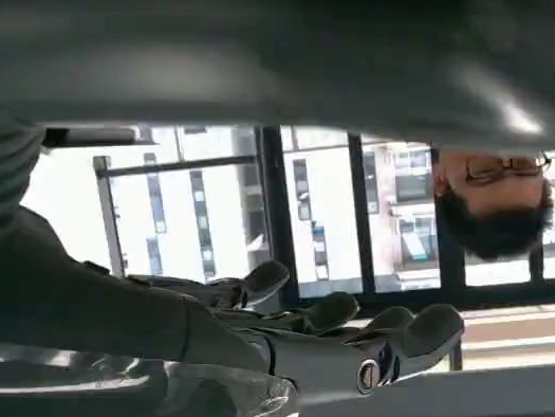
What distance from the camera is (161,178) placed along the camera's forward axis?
343.6 centimetres

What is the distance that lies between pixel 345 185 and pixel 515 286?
1302 mm

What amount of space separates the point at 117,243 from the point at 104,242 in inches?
3.98

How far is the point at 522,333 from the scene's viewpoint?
9.343ft

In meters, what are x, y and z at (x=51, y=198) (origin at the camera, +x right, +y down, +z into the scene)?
(-1.333, -0.061, 2.896)

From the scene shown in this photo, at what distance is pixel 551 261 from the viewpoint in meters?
2.736

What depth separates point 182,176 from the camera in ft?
11.189

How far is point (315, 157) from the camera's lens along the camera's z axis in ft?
10.302

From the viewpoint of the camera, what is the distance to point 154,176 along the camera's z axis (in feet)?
11.298

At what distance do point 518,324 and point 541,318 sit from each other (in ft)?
0.506

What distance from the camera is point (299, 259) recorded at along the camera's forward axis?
3.234 meters

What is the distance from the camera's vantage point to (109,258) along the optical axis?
10.966 feet

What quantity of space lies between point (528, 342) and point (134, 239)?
284.6cm

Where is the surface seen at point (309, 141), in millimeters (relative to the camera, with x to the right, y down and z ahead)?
(228, -462, 3142)

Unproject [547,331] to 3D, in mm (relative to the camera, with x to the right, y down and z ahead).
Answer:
(1772, 813, 2808)

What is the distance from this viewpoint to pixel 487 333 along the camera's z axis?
290.3 centimetres
